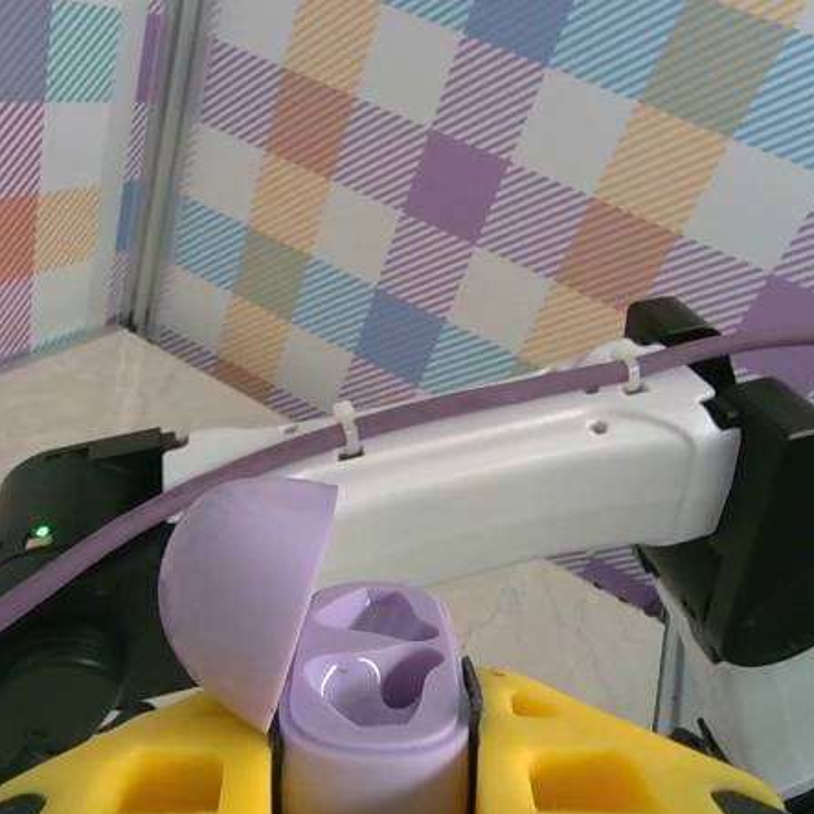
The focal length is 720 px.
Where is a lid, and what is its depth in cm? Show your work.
Location: (243, 555)
Edges: (203, 686), (269, 478)
Size in the image = sqrt((269 - 203)^2 + (686 - 478)^2) = 218 px
Actual size: about 2.2 cm
Distance = focal length * actual size / size in the image = 720 * 2.2 / 218 = 7.3 cm
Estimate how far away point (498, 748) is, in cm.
6.7
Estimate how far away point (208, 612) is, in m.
0.069
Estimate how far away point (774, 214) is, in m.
0.632
